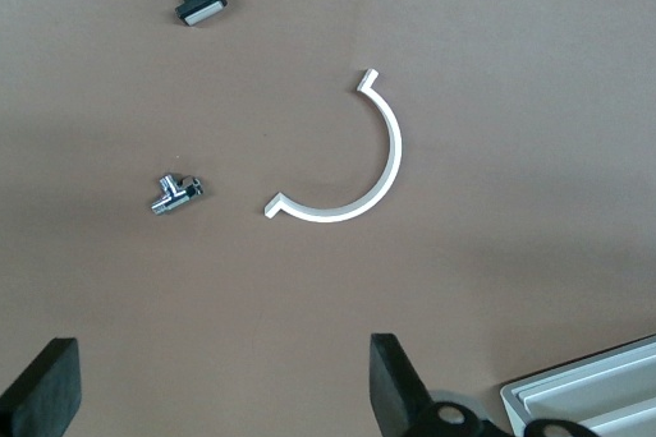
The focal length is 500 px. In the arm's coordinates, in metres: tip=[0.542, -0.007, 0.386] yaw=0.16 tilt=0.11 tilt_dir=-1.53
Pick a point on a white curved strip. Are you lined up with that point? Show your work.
White curved strip: pixel (319, 215)
Going straight down, the gripper lands at: (253, 146)
Error right in the picture ≈ 0.072 m
Error up in the picture ≈ -0.076 m
Picture right, in the arm's axes = (cos(yaw), sin(yaw)) = (cos(0.16), sin(0.16)) = (0.987, 0.159)
Picture up, in the arm's axes = (-sin(yaw), cos(yaw)) = (-0.159, 0.987)
Move = error right × picture right + error up × picture up = 0.072 × (0.987, 0.159) + (-0.076) × (-0.159, 0.987) = (0.083, -0.064) m
Target = tip + move = (0.542, -0.007) + (0.083, -0.064) = (0.625, -0.071) m
Distance to move = √(0.083² + (-0.064)²) = 0.105 m
Lined up (within 0.02 m)? 0.105 ≥ 0.02, so no
